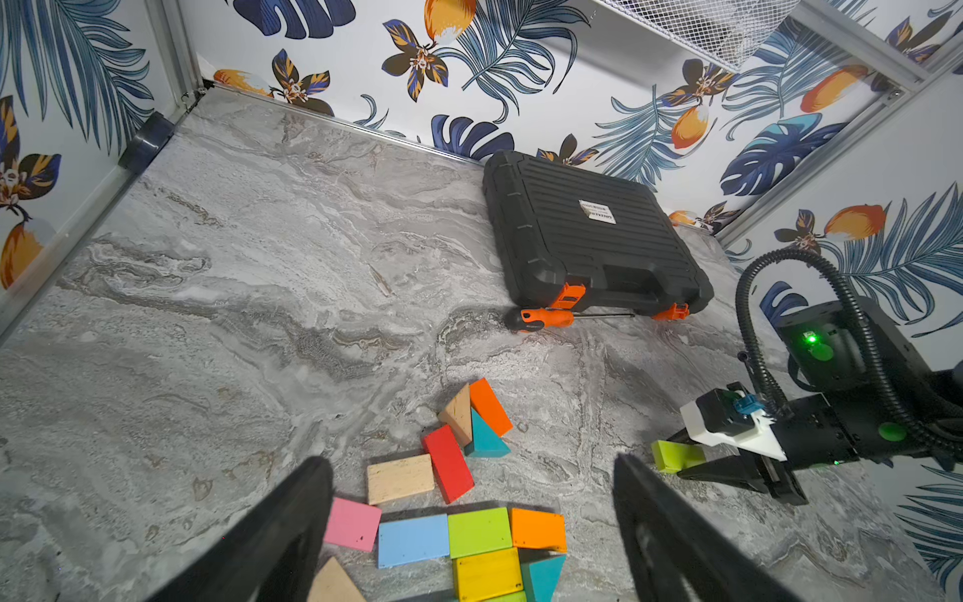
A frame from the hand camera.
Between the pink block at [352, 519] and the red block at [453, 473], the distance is 0.09 metres.
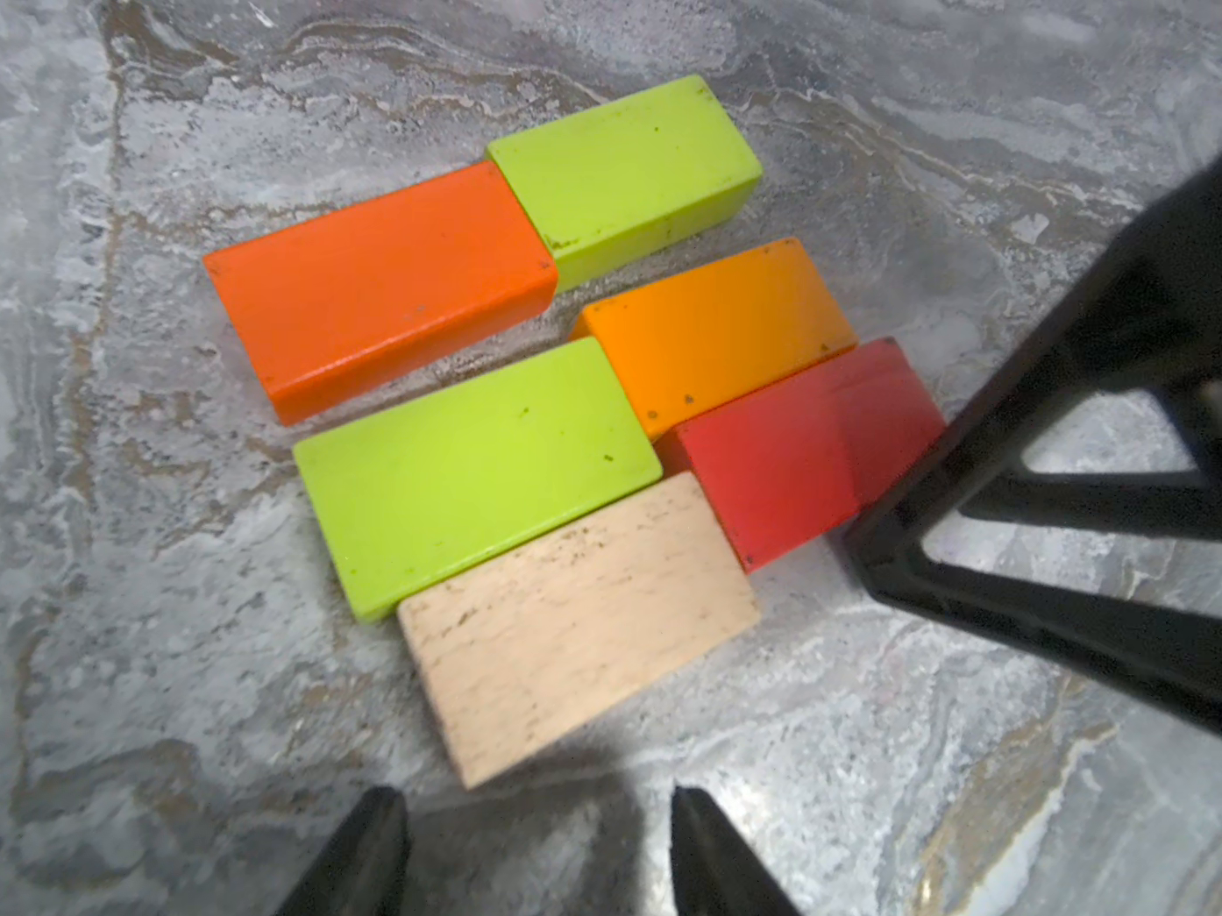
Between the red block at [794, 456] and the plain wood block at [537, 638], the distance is 0.06 metres.
